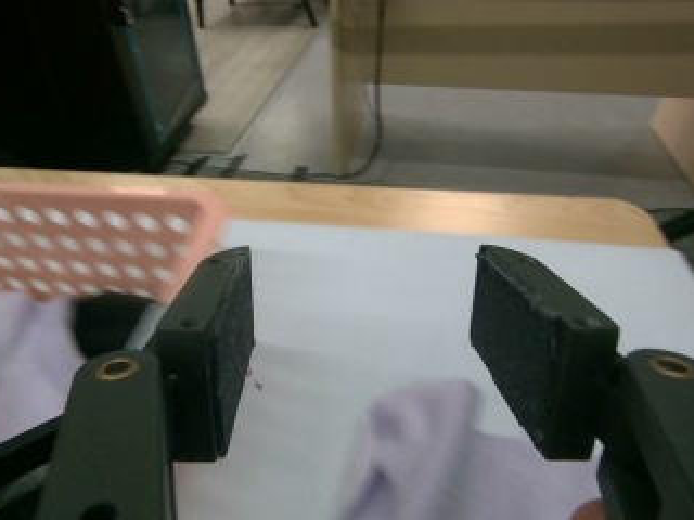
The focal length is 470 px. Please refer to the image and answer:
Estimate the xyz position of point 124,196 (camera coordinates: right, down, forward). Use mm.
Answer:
(-97, -28, 201)

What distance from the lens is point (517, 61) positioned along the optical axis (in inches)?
47.90

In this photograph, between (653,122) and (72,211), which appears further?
(653,122)

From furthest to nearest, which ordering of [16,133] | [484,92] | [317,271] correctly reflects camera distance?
[484,92]
[16,133]
[317,271]

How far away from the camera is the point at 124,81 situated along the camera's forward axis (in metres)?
1.27

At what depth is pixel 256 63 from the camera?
236.8cm

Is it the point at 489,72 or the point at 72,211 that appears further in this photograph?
the point at 489,72

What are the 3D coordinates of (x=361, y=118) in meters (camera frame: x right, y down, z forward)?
(0.049, -0.504, 1.677)

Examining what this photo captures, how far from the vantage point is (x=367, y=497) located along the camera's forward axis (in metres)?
0.18

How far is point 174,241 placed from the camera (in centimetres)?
21.3

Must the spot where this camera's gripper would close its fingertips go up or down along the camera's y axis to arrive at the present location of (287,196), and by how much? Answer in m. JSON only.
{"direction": "up", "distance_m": 0.060}

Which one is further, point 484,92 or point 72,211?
point 484,92

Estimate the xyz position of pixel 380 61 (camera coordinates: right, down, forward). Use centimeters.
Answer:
(8.8, -52.5, 124.9)

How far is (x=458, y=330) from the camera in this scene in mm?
245

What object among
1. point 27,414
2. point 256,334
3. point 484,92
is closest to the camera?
point 27,414

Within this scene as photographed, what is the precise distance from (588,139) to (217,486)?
5.938ft

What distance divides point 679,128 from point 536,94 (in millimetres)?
567

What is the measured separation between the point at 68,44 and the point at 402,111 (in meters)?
1.20

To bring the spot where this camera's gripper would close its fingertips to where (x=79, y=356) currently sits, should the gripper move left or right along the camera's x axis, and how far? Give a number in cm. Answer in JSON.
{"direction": "left", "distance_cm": 12.9}

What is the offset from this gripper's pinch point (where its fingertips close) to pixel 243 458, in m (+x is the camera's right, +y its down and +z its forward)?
(-0.047, 0.075, 0.083)

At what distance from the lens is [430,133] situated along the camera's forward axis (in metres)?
1.77

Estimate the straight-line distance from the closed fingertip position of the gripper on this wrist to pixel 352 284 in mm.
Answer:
158

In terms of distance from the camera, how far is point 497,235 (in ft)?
1.08

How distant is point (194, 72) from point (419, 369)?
1894 millimetres

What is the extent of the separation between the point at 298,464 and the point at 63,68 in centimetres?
130.7

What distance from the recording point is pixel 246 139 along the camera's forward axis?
69.57 inches

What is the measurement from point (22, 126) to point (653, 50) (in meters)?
1.61
